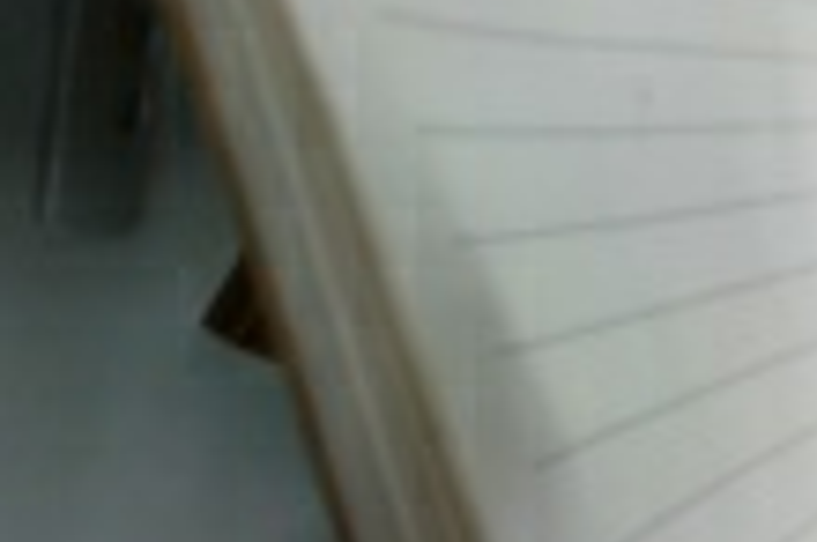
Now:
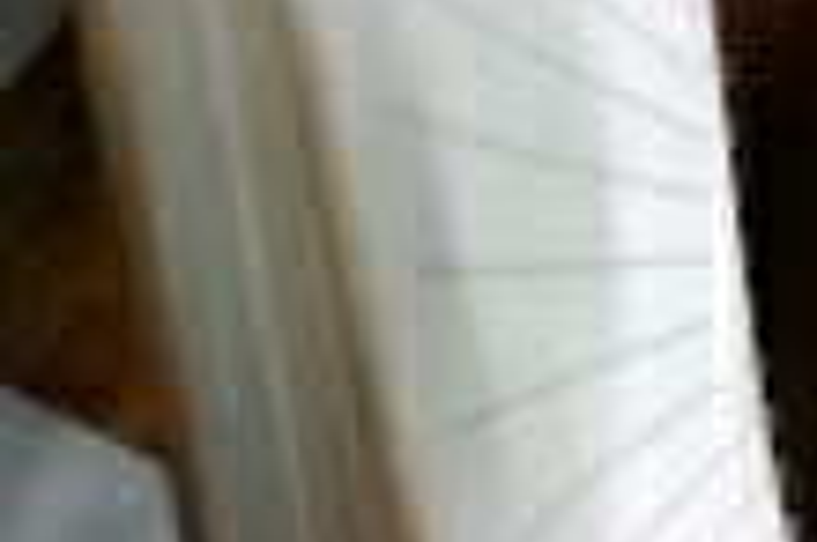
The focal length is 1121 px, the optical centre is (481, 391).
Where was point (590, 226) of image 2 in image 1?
[701, 172]
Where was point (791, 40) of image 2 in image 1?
out of view
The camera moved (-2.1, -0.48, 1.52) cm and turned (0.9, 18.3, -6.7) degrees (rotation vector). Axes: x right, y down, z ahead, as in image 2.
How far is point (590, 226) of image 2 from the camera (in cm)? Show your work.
Match in image 1: (701, 172)
Lens distortion: small
Without the rotation = (701, 172) rotated by (-0.9, -18.3, 6.7) degrees = (363, 199)
Shift in x = 363 − 590 = -227 px
Pixels from centre = 363 − 481 = -118 px
Depth = (focal length × move right − pixels from centre × move ahead) / shift = (1121 × (-2.1) − (-118) × 1.52) / (-227) = (-2354.1 − (-179.36)) / (-227) = -2174.74 / (-227) = 9.6 cm
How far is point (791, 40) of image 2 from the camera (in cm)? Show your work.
Match in image 1: out of view, so can't triangulate
Estimated depth ≈ 28.0 cm
